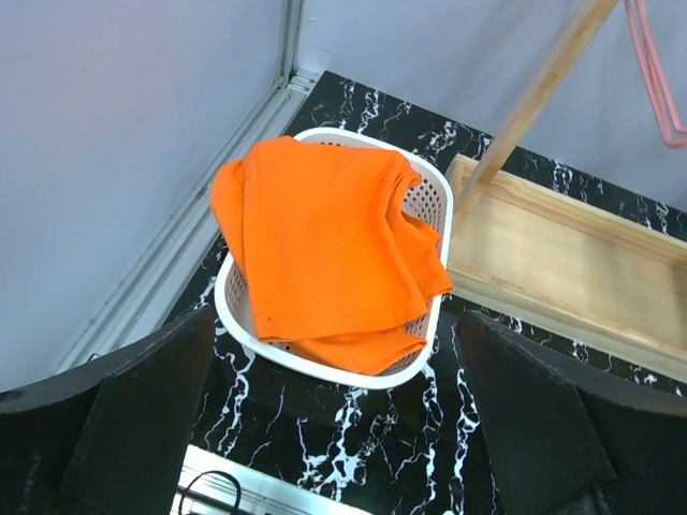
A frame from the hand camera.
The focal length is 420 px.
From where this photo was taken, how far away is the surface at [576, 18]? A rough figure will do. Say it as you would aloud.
Thirty-nine centimetres
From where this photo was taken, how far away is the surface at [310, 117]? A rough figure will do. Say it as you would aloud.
Seventy-four centimetres
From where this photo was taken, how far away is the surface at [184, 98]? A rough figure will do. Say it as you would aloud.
Fifty-two centimetres
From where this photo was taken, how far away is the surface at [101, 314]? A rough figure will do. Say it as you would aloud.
Fifty-one centimetres
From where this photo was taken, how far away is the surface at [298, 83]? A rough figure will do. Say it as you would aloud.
Eighty-two centimetres
